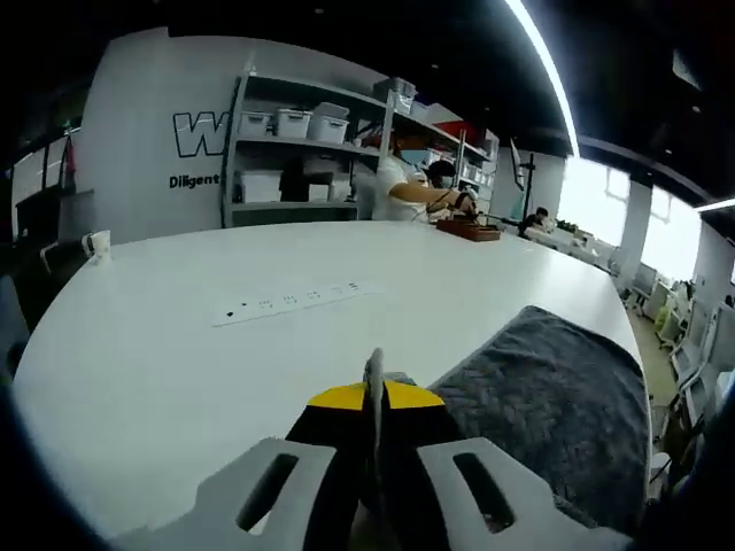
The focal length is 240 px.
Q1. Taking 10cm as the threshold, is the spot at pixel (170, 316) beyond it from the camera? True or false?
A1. True

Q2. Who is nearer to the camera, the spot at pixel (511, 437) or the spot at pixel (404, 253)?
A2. The spot at pixel (511, 437)

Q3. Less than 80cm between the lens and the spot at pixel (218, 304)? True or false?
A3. True

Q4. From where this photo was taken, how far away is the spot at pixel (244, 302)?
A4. 35.0cm

